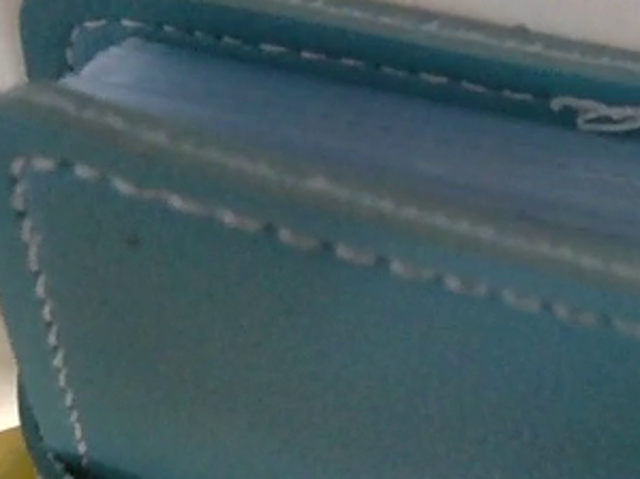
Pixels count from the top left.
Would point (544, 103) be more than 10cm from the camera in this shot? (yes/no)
no

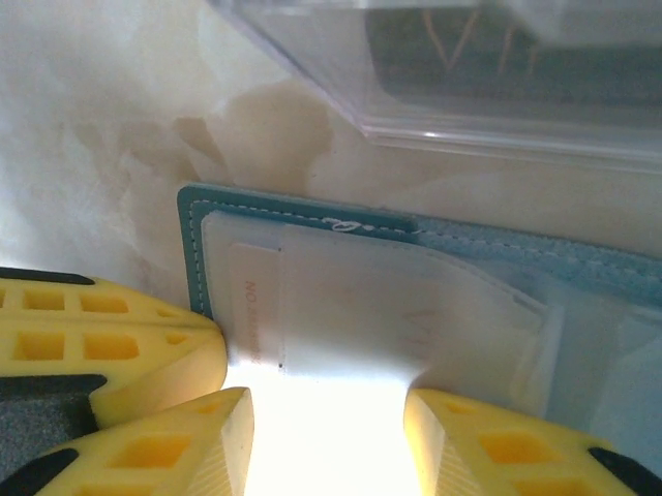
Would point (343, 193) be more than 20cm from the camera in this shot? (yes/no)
no

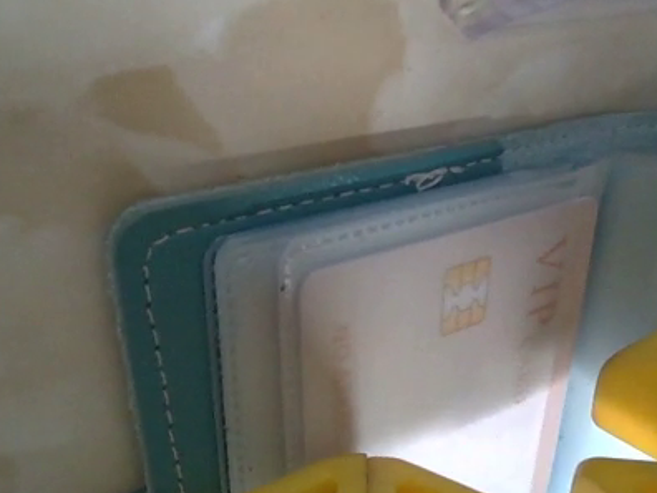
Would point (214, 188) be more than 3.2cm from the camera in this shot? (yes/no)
yes

